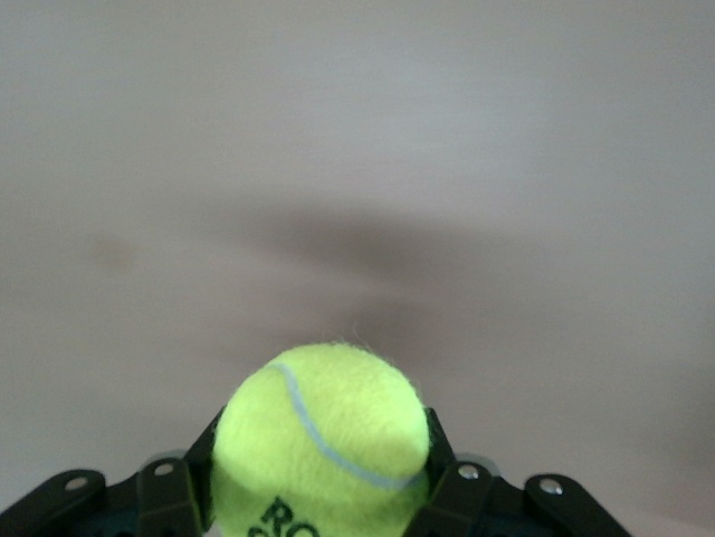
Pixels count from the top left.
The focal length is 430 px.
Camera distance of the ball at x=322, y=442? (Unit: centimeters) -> 11.6 cm.
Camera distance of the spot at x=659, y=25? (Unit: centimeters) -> 25.5 cm.
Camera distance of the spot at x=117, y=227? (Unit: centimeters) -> 31.0 cm.
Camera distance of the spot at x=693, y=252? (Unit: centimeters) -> 28.1 cm.
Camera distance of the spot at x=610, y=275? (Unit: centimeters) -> 28.9 cm.
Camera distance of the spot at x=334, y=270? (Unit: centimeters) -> 30.4 cm.
